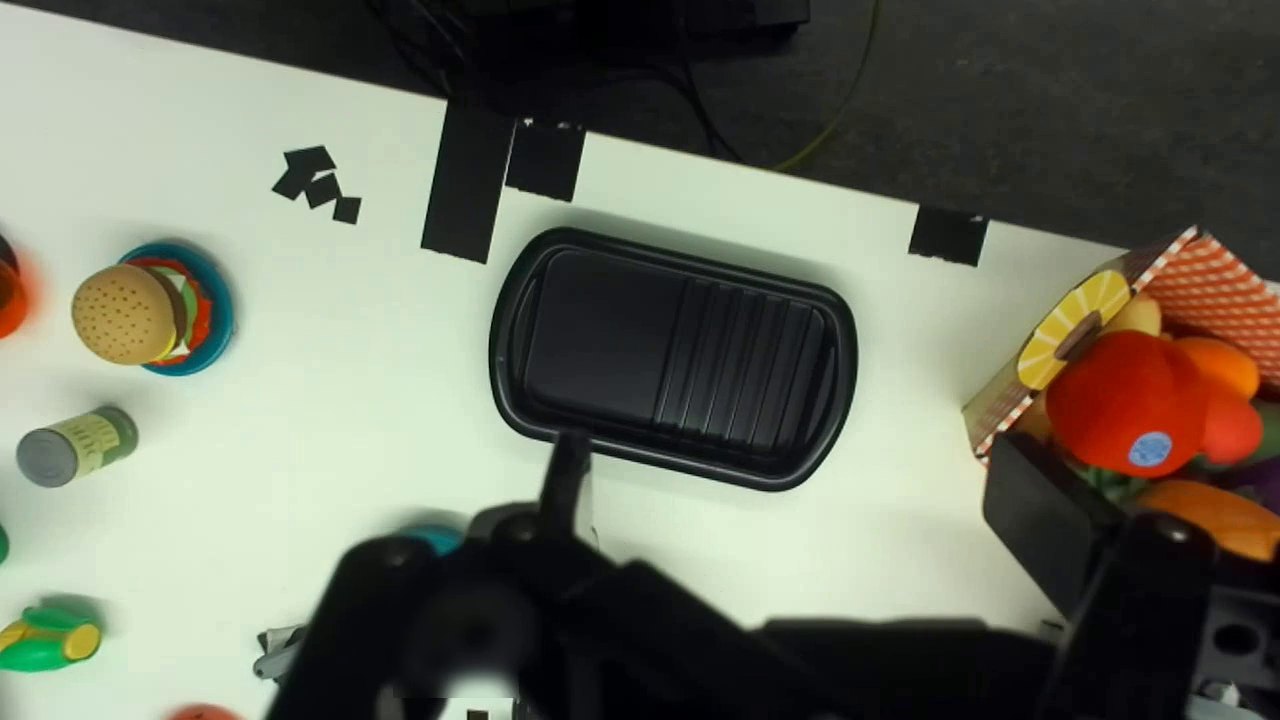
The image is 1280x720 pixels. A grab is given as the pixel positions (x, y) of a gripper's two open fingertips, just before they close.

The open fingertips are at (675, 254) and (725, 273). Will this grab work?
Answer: No

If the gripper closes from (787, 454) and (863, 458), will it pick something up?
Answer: No

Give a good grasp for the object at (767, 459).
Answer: [[643, 362], [692, 376]]

